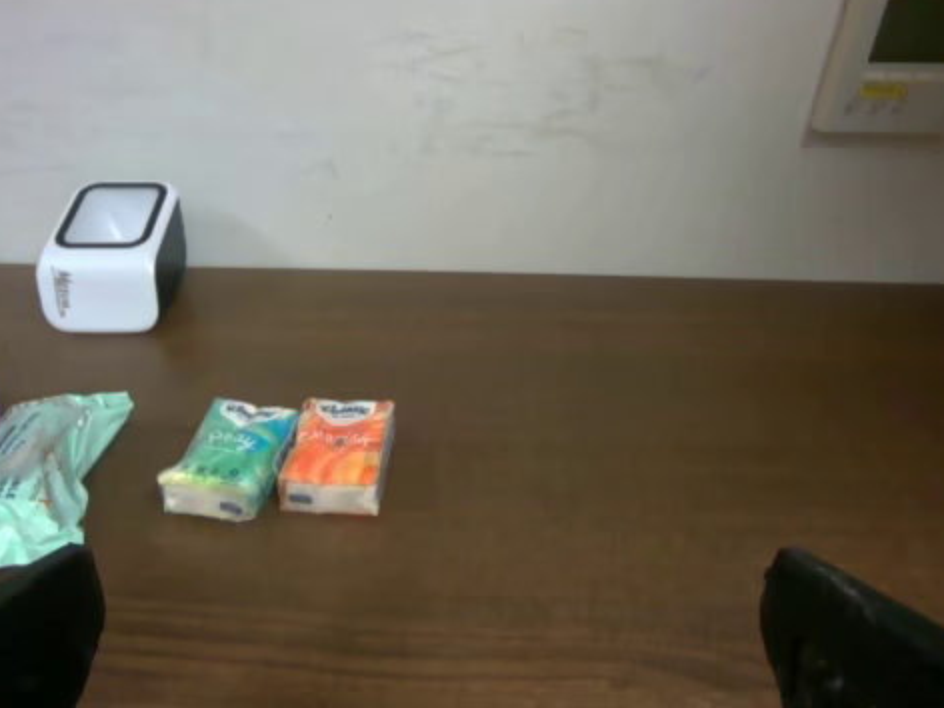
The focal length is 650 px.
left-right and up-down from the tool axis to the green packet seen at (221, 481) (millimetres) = left: 101, down: 124
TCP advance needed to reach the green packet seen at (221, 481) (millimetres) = 193
